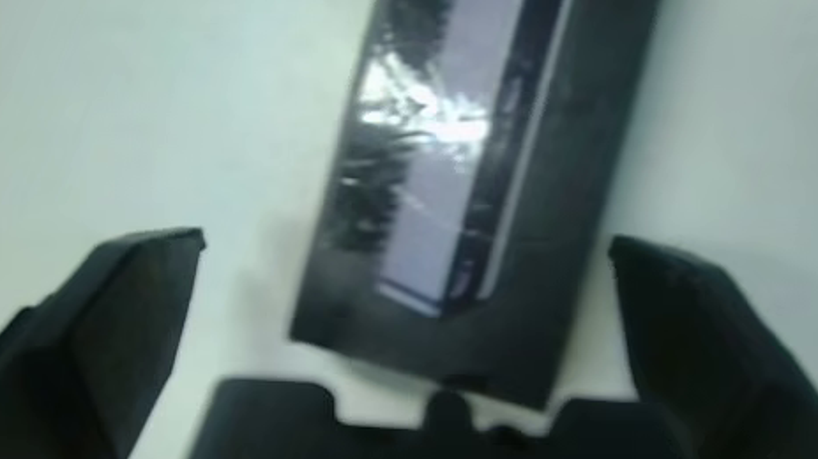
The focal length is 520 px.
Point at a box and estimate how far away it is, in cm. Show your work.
Position in the image: (497, 78)
Opposite edges: (359, 70), (621, 140)
Size in pixels = √((621 − 359)² + (140 − 70)²) = 271 px
True size ≈ 5.1 cm
Distance = focal length × true size ÷ size in pixels = 520 × 5.1 ÷ 271 = 9.8 cm
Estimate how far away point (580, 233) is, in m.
0.096
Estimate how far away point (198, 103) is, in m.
0.129
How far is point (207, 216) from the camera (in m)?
0.127
